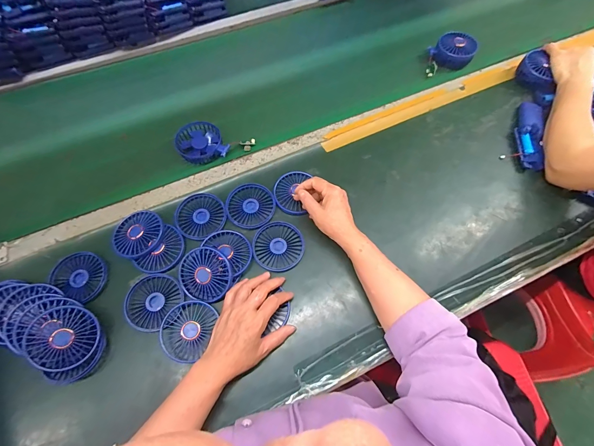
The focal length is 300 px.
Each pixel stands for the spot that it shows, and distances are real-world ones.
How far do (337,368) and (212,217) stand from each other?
324 millimetres

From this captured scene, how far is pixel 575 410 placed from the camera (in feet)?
3.356

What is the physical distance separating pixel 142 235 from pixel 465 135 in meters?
0.635

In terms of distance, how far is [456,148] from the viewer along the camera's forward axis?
0.587 meters

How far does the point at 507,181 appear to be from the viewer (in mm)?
574

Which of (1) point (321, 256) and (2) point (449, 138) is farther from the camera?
(2) point (449, 138)

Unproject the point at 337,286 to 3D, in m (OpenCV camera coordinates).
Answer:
(0.067, 0.104, 0.497)

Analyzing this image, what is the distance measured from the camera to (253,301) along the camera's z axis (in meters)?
0.450

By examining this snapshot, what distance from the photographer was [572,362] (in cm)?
72.6

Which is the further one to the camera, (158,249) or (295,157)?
(295,157)

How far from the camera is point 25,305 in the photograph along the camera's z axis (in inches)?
17.04

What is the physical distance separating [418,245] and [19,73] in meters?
0.947

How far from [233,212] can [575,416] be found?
1.340 meters

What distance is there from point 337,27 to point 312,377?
78.6cm

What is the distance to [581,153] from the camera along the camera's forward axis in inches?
20.05

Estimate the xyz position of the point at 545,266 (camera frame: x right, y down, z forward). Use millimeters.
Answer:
(418, 73, 509)

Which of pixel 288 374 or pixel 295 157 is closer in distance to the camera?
pixel 288 374

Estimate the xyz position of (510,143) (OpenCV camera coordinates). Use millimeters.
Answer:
(423, -157, 598)

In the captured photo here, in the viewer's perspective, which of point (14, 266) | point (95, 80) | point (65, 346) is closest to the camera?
point (65, 346)

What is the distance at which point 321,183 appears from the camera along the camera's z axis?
1.641ft

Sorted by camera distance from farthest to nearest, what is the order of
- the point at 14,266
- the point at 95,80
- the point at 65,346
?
the point at 95,80 > the point at 14,266 > the point at 65,346

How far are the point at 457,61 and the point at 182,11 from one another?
66.6cm

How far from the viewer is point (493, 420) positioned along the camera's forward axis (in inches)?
9.55
